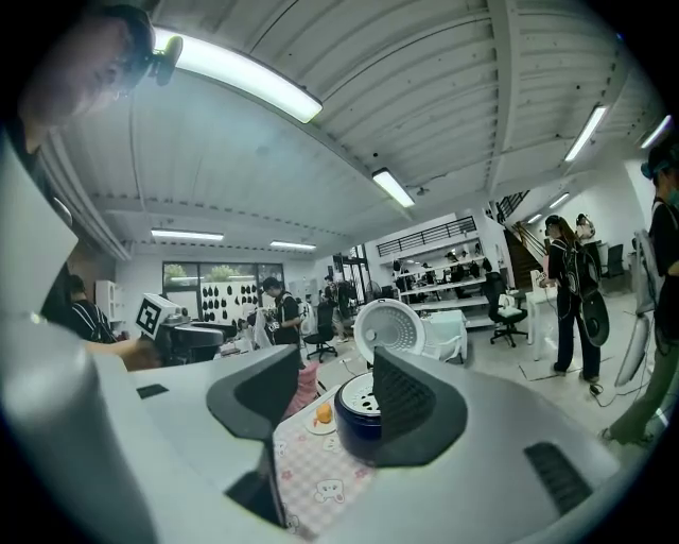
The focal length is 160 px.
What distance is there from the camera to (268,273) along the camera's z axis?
195.02 inches

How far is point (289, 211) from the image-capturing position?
286.2 cm

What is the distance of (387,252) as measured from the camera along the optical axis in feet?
18.529

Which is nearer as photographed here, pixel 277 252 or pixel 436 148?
pixel 436 148

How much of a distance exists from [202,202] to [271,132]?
5.319ft

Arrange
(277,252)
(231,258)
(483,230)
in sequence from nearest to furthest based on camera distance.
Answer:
(483,230)
(231,258)
(277,252)

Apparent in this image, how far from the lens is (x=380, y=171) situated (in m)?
1.638

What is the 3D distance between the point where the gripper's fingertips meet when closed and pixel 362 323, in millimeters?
541

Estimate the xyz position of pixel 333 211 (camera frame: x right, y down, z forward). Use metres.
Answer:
(-0.106, -1.184, 3.187)

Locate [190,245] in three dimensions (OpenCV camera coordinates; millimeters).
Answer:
(-3729, -587, 3140)

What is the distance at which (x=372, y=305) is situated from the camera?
58.9 cm

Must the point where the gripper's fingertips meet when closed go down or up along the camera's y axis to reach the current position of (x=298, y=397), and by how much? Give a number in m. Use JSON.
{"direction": "down", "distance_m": 1.138}

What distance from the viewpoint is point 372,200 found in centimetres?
294.5

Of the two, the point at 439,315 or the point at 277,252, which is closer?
the point at 439,315

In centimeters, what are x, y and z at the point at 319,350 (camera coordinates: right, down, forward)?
(-40.7, 173.8, 321.1)

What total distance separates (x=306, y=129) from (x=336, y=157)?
1.491 feet

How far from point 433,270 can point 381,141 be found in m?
2.684

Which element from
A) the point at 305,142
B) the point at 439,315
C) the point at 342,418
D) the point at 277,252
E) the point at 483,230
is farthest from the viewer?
the point at 277,252

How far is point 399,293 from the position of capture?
136.43 inches

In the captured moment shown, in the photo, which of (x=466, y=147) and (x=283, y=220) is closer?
(x=466, y=147)

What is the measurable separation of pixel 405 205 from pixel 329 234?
7.402 feet

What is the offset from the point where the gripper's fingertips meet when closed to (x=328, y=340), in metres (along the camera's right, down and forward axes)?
(-0.204, 1.383, 2.953)

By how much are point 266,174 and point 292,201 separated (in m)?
0.764

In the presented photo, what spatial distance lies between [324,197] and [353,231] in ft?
6.552

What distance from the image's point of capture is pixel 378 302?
22.70 inches

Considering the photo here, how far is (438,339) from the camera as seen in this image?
1439 mm

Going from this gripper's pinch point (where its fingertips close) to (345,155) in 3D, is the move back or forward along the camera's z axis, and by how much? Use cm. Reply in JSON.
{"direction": "forward", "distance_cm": 147.1}
